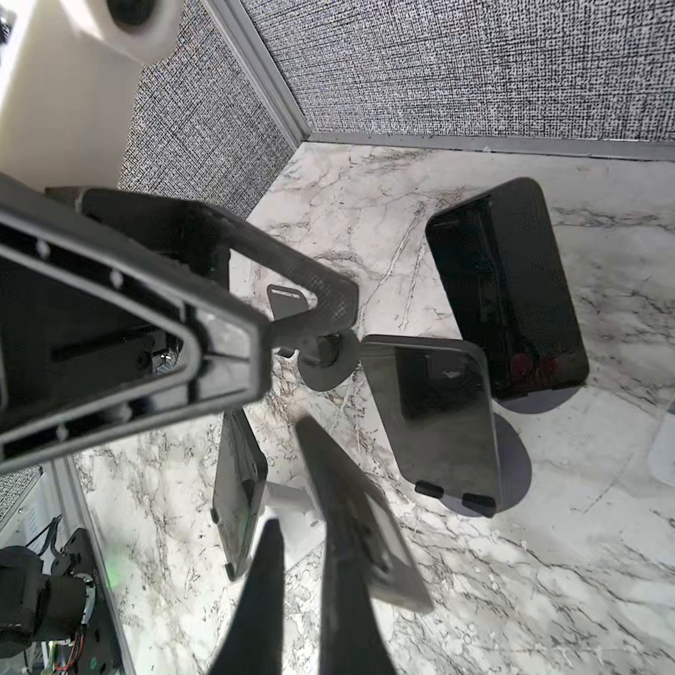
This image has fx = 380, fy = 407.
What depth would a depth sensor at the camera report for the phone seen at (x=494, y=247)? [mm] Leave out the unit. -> 256
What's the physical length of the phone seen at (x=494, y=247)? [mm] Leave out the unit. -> 144
